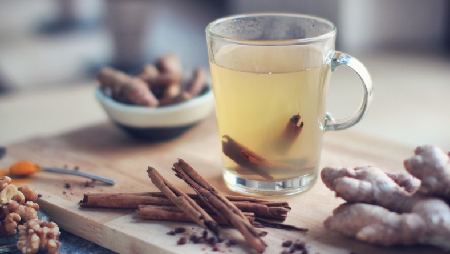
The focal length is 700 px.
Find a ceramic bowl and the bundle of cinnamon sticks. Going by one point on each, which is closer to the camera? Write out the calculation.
Ceramic bowl: pixel (158, 116), depth ≈ 56.4 cm
Bundle of cinnamon sticks: pixel (200, 206), depth ≈ 44.2 cm
Comparison: 44.2 < 56.4
Closer to the camera: bundle of cinnamon sticks
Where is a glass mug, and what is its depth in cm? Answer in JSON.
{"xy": [276, 99], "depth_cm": 45.2}
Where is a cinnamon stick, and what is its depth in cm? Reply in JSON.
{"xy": [163, 201], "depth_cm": 44.9}
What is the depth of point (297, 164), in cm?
46.9
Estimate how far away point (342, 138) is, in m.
0.572
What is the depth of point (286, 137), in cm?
46.1
